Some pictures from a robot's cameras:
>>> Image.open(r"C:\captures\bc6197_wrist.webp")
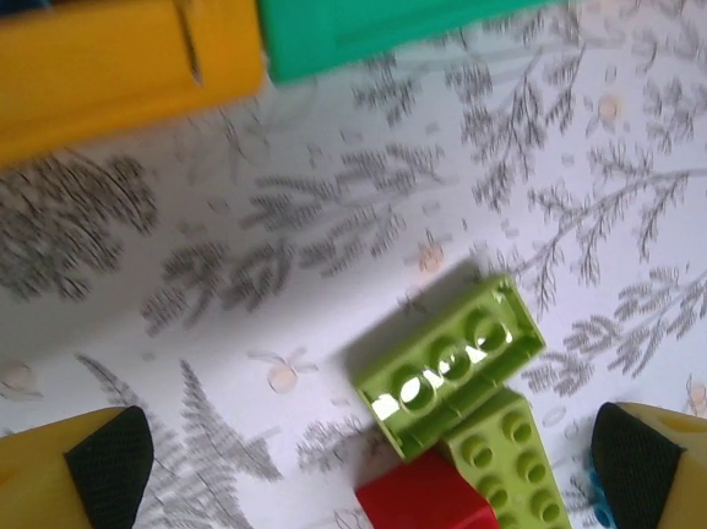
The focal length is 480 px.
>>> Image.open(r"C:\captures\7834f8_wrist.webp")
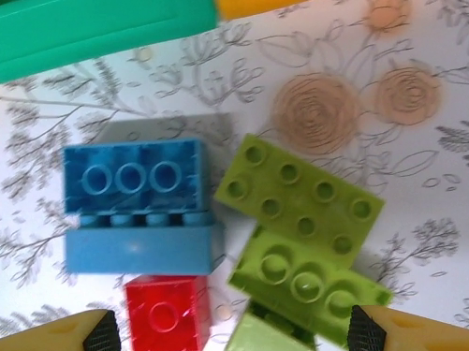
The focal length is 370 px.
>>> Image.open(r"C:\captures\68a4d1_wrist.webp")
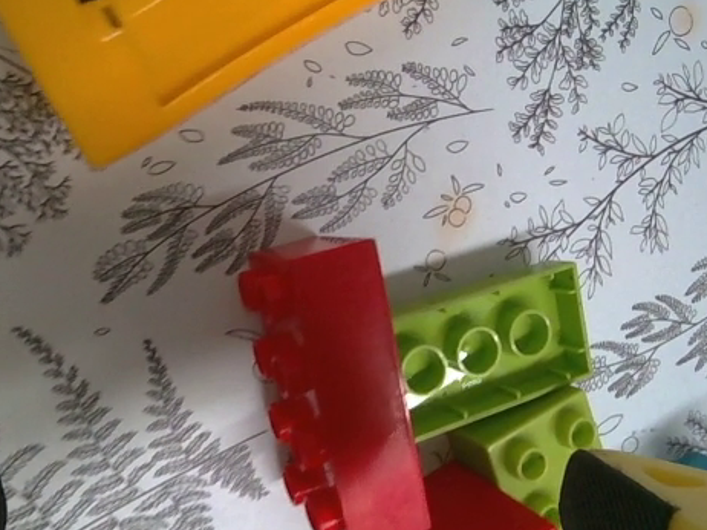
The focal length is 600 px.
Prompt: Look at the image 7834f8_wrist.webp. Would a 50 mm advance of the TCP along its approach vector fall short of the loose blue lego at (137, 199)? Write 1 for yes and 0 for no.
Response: 1

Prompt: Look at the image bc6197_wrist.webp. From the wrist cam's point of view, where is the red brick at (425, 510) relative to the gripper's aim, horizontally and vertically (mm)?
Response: 17 mm right / 59 mm down.

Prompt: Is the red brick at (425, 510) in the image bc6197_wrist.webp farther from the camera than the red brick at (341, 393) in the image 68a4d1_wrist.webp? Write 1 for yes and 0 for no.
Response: 1

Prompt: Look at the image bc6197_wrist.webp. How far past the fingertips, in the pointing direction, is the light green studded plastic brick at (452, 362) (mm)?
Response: Approx. 62 mm.

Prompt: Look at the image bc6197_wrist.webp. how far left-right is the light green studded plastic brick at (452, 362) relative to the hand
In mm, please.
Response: 29 mm right.

